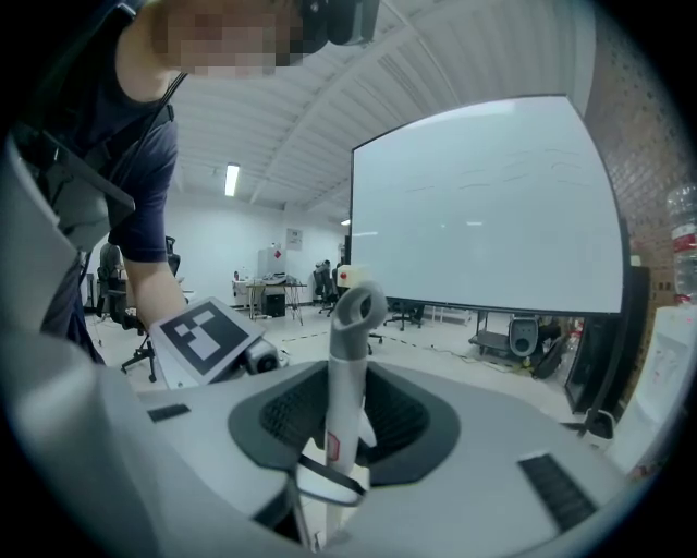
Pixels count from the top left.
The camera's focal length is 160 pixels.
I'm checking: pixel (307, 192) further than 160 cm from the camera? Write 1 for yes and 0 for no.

1

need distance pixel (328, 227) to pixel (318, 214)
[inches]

About 19.3 in apart.

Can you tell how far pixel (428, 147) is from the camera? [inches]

22.3 in from the camera.

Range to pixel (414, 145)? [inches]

Pixel (414, 145) sits about 24.0 in away.

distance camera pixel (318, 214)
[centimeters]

466.6 cm or so.

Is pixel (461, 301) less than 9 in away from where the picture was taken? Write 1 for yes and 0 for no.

0

